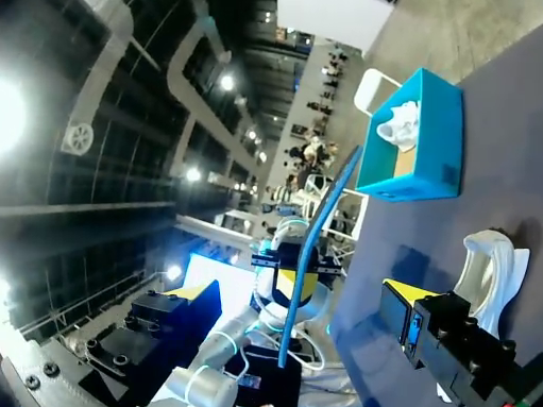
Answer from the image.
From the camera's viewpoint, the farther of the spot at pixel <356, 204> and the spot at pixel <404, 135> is the spot at pixel <356, 204>.
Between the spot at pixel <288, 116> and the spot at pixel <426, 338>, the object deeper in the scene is the spot at pixel <288, 116>.
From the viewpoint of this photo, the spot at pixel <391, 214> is 0.693 m away.
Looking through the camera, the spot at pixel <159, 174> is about 5.551 m away.
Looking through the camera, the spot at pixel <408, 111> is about 0.504 m away.
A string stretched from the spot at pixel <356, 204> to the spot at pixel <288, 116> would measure 4.675 m.
